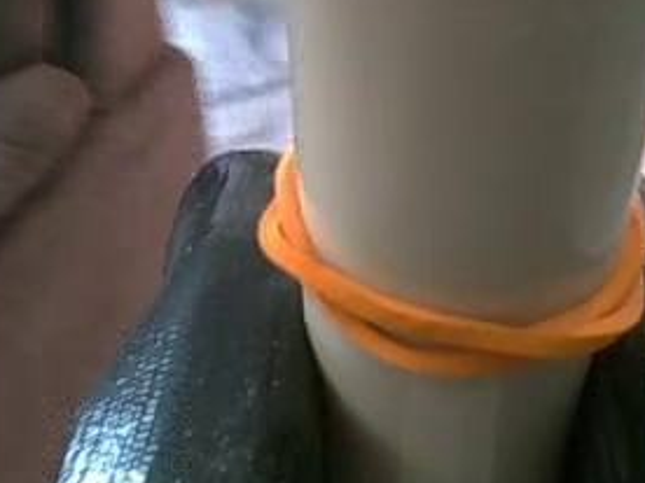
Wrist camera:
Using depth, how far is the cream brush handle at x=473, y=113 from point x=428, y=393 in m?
roughly 0.025 m
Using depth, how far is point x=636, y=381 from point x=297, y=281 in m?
roughly 0.025 m
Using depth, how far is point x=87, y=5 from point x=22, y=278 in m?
roughly 0.292 m
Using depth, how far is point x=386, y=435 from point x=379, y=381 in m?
roughly 0.005 m
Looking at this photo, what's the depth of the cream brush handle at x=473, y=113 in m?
roughly 0.077 m
